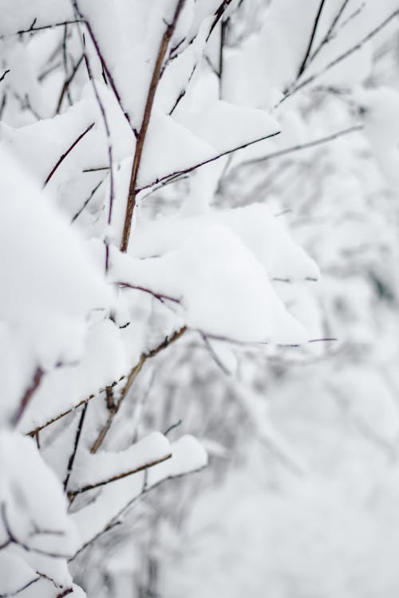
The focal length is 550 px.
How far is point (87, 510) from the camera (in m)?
0.61
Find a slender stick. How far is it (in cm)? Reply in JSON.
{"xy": [303, 145], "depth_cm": 71.4}
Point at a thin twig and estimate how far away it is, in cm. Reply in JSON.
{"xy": [207, 161], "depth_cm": 48.9}
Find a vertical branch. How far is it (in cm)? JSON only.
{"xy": [75, 446], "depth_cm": 57.5}
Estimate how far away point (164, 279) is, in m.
0.43
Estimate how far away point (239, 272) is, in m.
0.43
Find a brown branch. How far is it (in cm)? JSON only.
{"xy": [124, 509], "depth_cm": 62.7}
